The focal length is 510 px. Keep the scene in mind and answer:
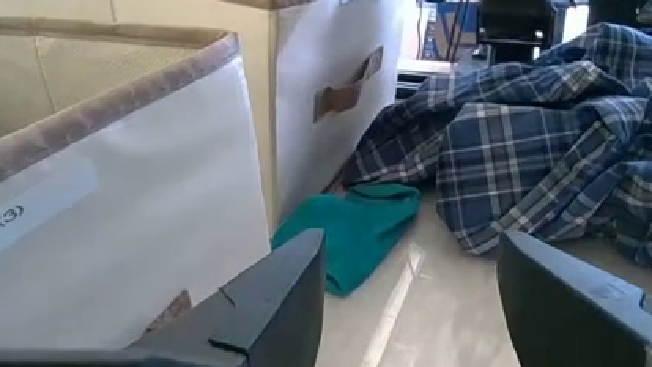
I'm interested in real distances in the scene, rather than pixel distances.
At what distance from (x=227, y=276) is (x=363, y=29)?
0.290 m

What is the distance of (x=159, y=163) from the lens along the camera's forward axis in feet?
0.664

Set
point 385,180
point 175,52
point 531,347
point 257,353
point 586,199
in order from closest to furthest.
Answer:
point 257,353 → point 531,347 → point 175,52 → point 586,199 → point 385,180

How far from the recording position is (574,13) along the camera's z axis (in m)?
0.878

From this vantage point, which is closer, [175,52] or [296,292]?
[296,292]

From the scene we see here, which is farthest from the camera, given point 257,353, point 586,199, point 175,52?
point 586,199

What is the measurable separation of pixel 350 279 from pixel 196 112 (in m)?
0.212

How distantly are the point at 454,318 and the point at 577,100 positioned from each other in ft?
0.711

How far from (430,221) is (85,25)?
12.31 inches

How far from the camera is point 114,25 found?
0.910 feet

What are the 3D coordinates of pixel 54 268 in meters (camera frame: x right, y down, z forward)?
(-0.086, 0.027, 0.167)

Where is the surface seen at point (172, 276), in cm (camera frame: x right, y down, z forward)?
(-6.7, 4.1, 22.9)

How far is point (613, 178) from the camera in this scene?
0.376 meters

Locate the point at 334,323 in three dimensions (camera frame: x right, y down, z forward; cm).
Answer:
(0.7, 9.9, 36.3)

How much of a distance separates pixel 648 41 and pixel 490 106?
0.627 feet

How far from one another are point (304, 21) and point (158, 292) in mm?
227

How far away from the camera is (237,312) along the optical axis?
7.1cm

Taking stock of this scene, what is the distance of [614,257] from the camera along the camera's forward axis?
1.301 feet

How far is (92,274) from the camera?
184mm

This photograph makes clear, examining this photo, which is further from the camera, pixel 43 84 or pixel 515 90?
pixel 515 90

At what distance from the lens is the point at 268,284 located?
0.080 meters

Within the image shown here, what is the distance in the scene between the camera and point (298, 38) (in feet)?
1.205

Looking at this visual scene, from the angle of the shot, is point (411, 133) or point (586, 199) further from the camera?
point (411, 133)
